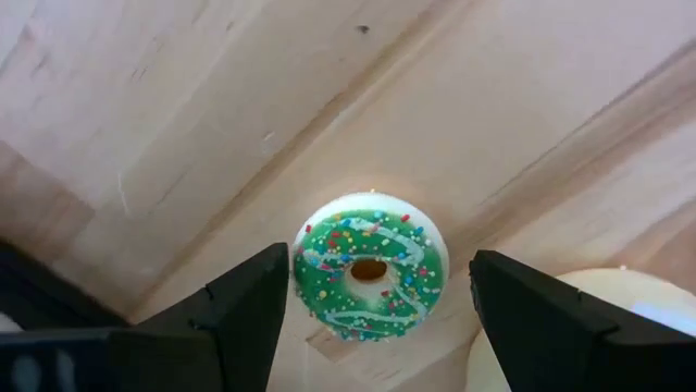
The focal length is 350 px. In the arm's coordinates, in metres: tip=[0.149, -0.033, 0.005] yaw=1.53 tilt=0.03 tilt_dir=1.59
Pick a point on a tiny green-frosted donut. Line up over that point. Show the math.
Tiny green-frosted donut: pixel (370, 267)
Where the gripper would land: (383, 261)
Error right in the image: about -0.003 m
Error up in the image: about -0.007 m
Image right, in the arm's axes = (cos(yaw), sin(yaw)) = (cos(1.53), sin(1.53)) = (0.041, 0.999)
Image up, in the arm's axes = (-sin(yaw), cos(yaw)) = (-0.999, 0.041)
Move = error right * image right + error up * image up = -0.003 * (0.041, 0.999) + (-0.007) * (-0.999, 0.041) = (0.007, -0.003) m
New position = tip + move = (0.149, -0.033) + (0.007, -0.003) = (0.156, -0.036) m
Distance to move = sqrt(0.007^2 + (-0.003)^2) = 0.008 m
Lined up already (within 0.02 m)? 0.008 < 0.02, so yes
